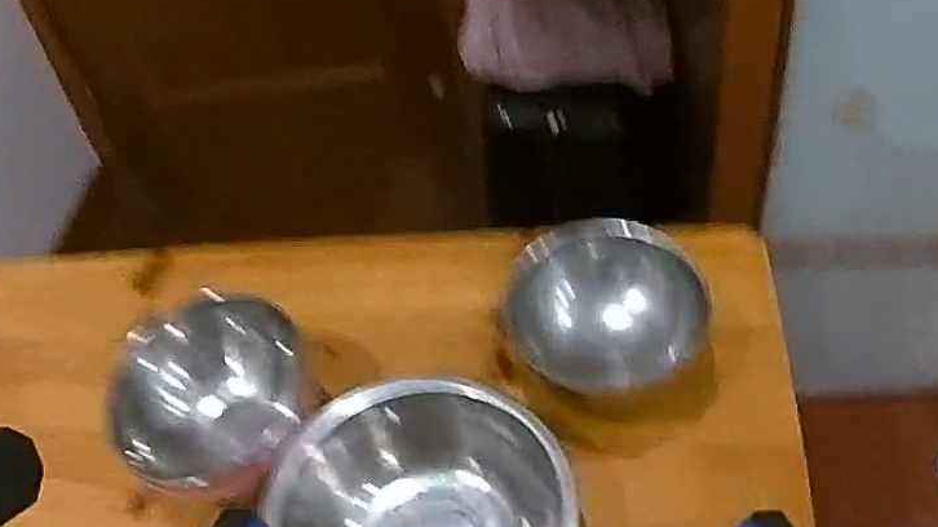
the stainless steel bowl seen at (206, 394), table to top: 6.6 centimetres
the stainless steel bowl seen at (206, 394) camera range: 43.3 centimetres
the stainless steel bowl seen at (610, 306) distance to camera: 44.1 centimetres
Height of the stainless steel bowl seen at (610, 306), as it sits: 5.5 centimetres
